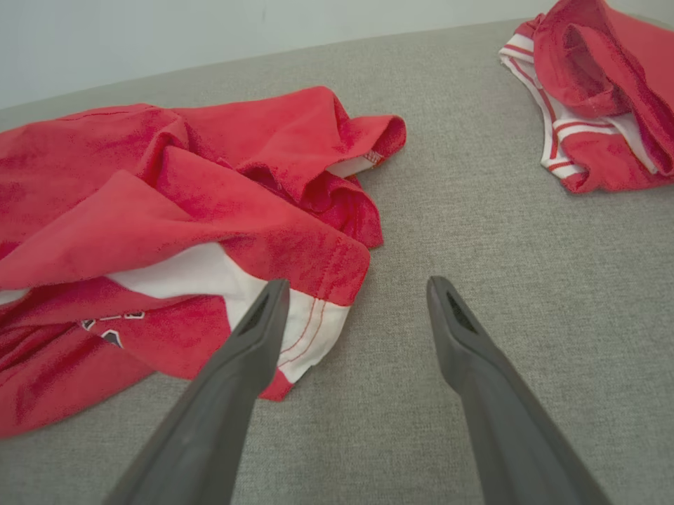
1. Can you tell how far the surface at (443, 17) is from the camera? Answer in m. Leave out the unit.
0.534
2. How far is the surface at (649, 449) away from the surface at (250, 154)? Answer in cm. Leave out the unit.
23.8
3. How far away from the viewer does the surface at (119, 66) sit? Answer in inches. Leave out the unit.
24.5
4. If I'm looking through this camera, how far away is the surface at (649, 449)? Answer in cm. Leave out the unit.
11.4
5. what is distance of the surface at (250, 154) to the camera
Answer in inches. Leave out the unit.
8.1
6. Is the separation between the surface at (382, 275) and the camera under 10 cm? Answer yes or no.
no
